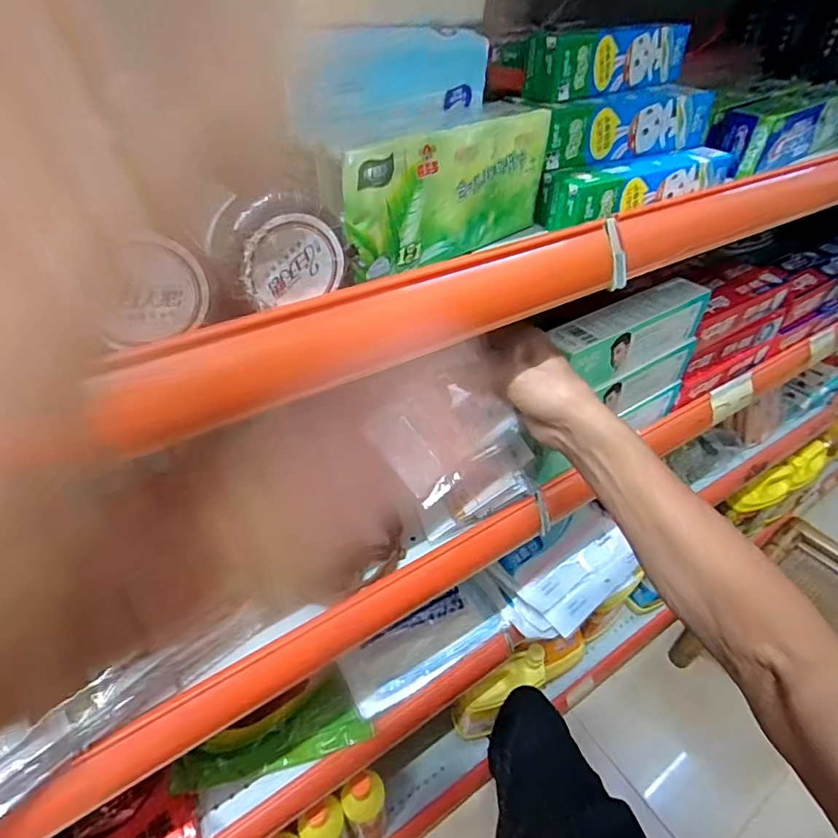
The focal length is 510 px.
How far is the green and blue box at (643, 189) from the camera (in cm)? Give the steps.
Endpoints: (538, 205), (733, 160)
Actual span ≈ 14.1 cm
Span in the image = √((733 − 538)² + (205 − 160)²) = 200 px
Depth = focal length × actual span / span in the image = 510 × 14.1 / 200 = 36.0 cm
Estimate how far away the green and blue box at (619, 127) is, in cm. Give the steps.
Endpoints: (548, 141), (711, 111)
Actual span ≈ 11.7 cm
Span in the image = √((711 − 548)² + (141 − 111)²) = 166 px
Depth = focal length × actual span / span in the image = 510 × 11.7 / 166 = 35.9 cm
